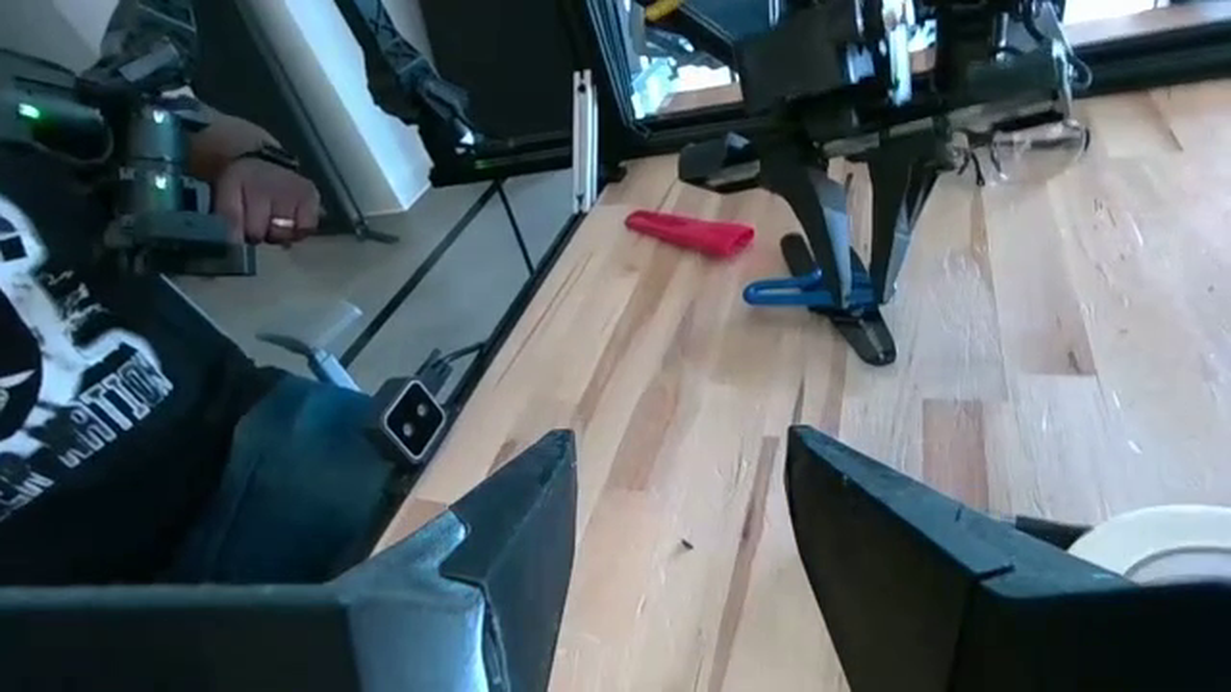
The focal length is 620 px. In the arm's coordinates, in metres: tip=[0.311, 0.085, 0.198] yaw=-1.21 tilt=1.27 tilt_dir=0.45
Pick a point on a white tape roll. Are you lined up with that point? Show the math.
White tape roll: pixel (1164, 544)
Going straight down, the gripper lands: below the image
Offset right in the image ~ 0.150 m
Offset up in the image ~ 0.062 m
Image right, in the arm's axes = (cos(yaw), sin(yaw)) = (cos(-1.21), sin(-1.21)) = (0.353, -0.936)
Image up, in the arm's axes = (-sin(yaw), cos(yaw)) = (0.936, 0.353)
Move = offset right * image right + offset up * image up = 0.150 * (0.353, -0.936) + 0.062 * (0.936, 0.353) = (0.111, -0.119) m
Target = tip + move = (0.311, 0.085) + (0.111, -0.119) = (0.422, -0.034) m
Distance to move = sqrt(0.111**2 + (-0.119)**2) = 0.163 m
Lined up (within 0.02 m)? 0.163 >= 0.02, so no
